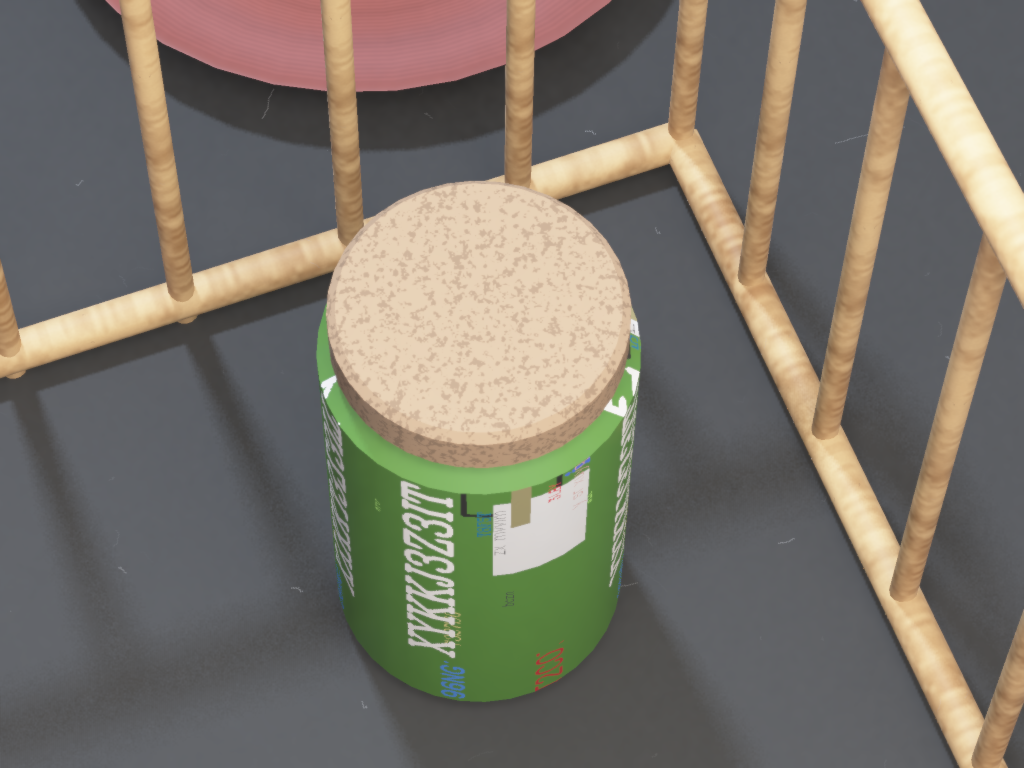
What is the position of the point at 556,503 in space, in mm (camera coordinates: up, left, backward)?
(-27, -10, -728)

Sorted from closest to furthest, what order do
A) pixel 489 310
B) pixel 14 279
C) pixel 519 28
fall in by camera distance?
pixel 489 310
pixel 519 28
pixel 14 279

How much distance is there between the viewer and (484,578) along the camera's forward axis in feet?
2.467

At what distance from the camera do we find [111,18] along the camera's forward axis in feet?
3.034

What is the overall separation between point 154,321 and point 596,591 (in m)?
0.155

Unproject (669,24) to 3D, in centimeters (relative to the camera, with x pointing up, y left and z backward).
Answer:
(10.4, -4.6, -92.5)

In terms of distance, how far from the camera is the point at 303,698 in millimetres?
823

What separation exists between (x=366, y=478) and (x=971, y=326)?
0.141m

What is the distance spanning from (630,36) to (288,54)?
10.0cm

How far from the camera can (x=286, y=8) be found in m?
0.917

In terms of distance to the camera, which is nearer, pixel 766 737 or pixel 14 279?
pixel 766 737

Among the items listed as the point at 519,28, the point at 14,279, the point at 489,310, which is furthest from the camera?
the point at 14,279

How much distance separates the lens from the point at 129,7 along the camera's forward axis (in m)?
0.747

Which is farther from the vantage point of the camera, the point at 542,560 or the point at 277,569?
the point at 277,569

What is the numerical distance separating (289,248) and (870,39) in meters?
0.183

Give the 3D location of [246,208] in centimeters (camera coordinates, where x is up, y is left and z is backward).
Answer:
(4.9, 7.4, -89.4)

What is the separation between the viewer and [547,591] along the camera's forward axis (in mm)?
768

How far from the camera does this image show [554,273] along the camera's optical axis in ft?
2.356

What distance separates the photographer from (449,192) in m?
0.728

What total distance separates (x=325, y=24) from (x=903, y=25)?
0.165 meters

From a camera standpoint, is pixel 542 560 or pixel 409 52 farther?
pixel 409 52

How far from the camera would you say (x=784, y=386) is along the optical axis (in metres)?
0.857

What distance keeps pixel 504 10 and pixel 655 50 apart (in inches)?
1.80
